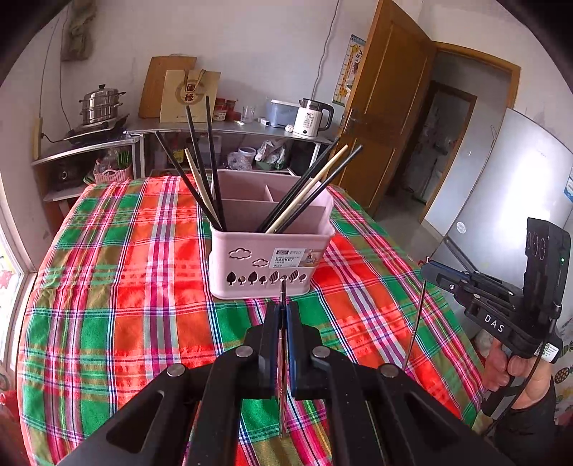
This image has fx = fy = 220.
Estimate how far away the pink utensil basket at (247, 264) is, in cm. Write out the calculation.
Physical size ≈ 13.7 cm
Opposite edges: (211, 233), (329, 241)
Size in the image = √((329 − 211)² + (241 − 233)²) = 118 px
Distance = focal length × physical size / size in the image = 220 × 13.7 / 118 = 25.5 cm
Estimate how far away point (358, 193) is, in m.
1.697
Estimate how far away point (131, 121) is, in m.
0.953
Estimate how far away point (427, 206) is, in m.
2.510
